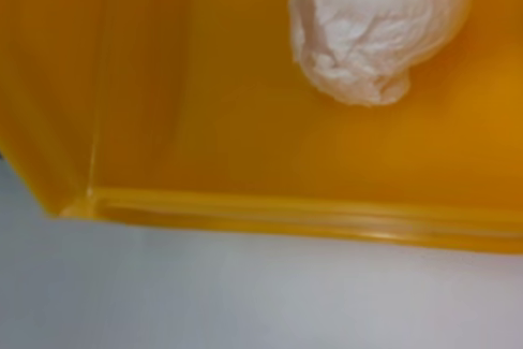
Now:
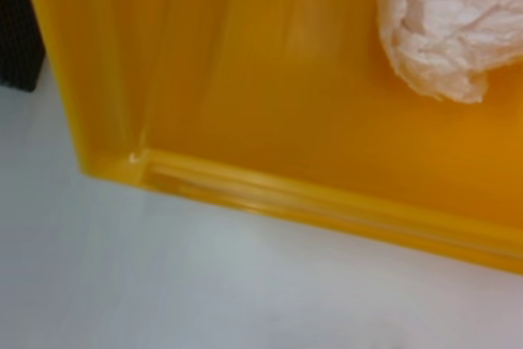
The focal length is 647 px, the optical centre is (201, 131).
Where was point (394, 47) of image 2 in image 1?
[310, 68]
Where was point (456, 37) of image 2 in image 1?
[355, 50]
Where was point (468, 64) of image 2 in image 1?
[376, 71]
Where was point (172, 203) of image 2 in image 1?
[163, 235]
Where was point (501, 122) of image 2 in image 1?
[434, 116]
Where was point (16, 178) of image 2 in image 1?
[35, 235]
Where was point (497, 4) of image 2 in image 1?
[377, 16]
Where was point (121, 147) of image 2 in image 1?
[73, 190]
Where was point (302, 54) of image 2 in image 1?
[252, 87]
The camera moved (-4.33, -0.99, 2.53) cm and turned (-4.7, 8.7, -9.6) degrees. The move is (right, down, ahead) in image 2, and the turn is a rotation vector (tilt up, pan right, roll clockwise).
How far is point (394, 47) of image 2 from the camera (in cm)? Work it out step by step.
In image 1: (310, 68)
Lens distortion: small
Without the rotation = (310, 68) rotated by (4.7, -8.7, 9.6) degrees = (225, 26)
Disparity in x = 225 - 394 = -169 px
Pixels from centre = 225 - 201 = 24 px
Depth = (focal length * move right - pixels from centre * move ahead) / disparity = (647 * (-4.33) - 24 * 2.53) / (-169) = (-2801.51 - 60.72) / (-169) = -2862.23 / (-169) = 16.9 cm
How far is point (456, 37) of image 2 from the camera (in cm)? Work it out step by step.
In image 1: (355, 50)
Lens distortion: small
Without the rotation = (355, 50) rotated by (4.7, -8.7, 9.6) degrees = (271, 17)
Disparity in x = 271 - 456 = -185 px
Pixels from centre = 271 - 201 = 70 px
Depth = (focal length * move right - pixels from centre * move ahead) / disparity = (647 * (-4.33) - 70 * 2.53) / (-185) = (-2801.51 - 177.1) / (-185) = -2978.61 / (-185) = 16.1 cm
